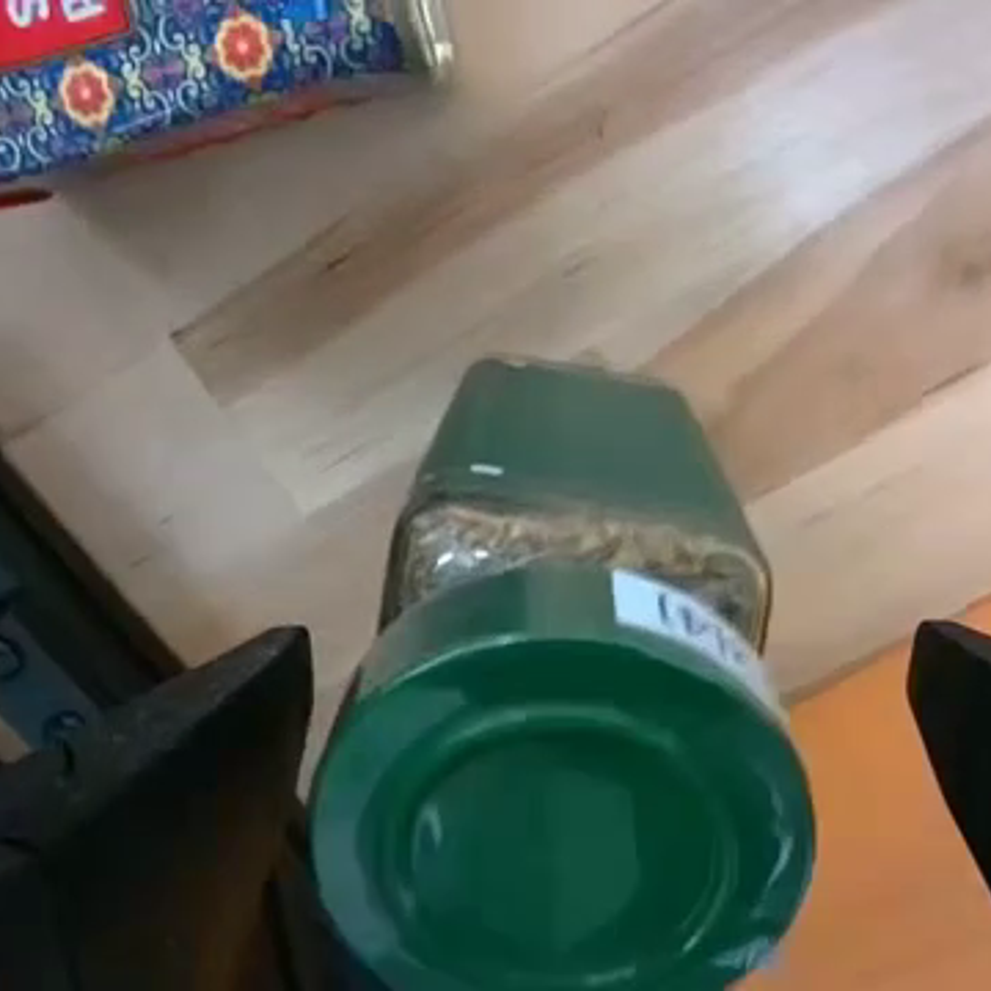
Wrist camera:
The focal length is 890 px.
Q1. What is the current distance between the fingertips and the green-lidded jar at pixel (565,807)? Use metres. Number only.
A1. 0.039

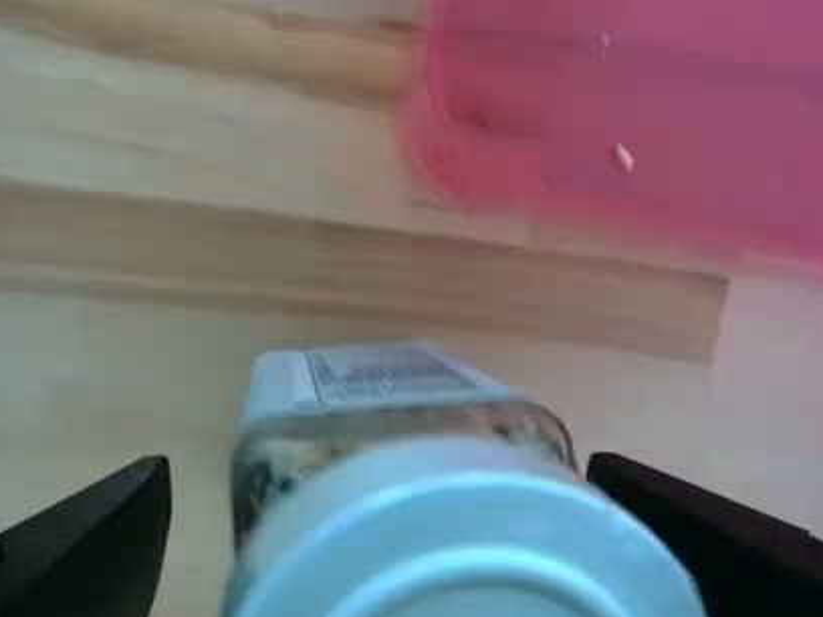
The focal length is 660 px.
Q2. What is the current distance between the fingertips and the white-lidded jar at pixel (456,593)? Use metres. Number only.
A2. 0.057

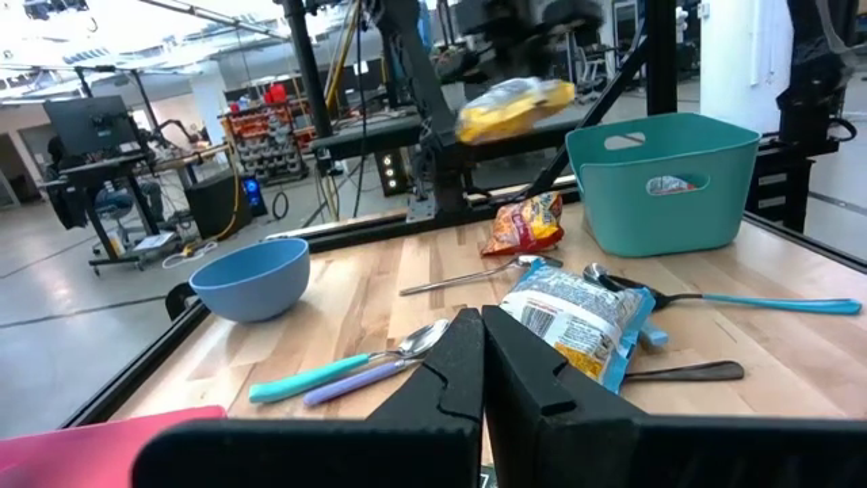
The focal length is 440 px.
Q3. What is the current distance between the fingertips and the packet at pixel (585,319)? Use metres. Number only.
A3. 0.240

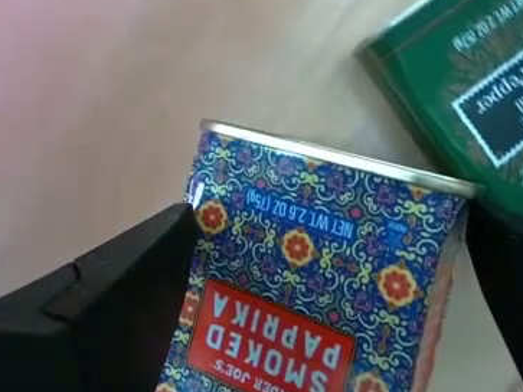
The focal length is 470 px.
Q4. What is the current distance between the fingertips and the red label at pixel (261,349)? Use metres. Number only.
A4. 0.032

